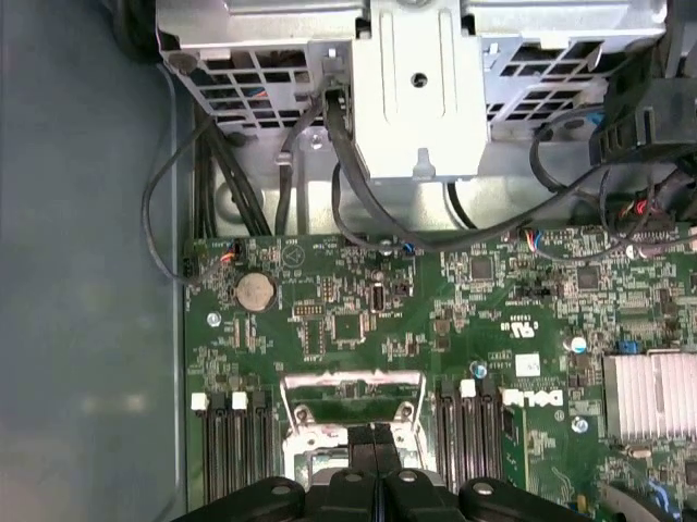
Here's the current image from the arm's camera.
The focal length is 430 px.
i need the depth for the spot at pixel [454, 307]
23.4 centimeters.
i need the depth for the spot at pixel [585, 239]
23.6 centimeters.
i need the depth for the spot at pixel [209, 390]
23.1 centimeters.
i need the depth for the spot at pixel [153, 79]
21.0 centimeters.
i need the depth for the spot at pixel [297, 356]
23.3 centimeters.
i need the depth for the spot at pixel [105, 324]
16.2 centimeters.
